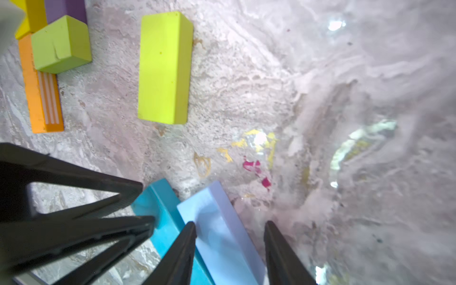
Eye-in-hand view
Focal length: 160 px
**Question:** What vertical correction in the tool frame aligns the tool tip with the lime block at (163, 69)? Roughly is fine. Tell me briefly.
**Answer:** Shift 8cm up to line up.

**Question:** The lime block at (163, 69) — how far ahead of the fingertips along the approach axis? Roughly is fine. Tell me briefly.
**Answer:** Looks like 4cm.

**Question:** Could you tell me how far to the left or right the lime block at (163, 69) is from the fingers? Roughly is fine. Tell me briefly.
**Answer:** Roughly 4cm left.

